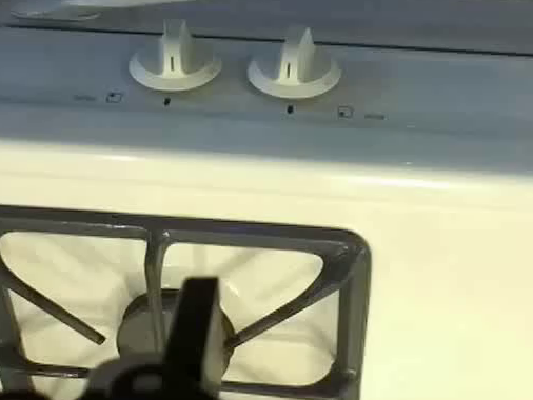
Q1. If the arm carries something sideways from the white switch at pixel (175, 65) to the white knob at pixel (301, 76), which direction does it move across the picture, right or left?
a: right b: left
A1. a

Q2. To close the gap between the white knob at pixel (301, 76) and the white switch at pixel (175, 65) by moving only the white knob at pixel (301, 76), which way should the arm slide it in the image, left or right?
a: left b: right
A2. a

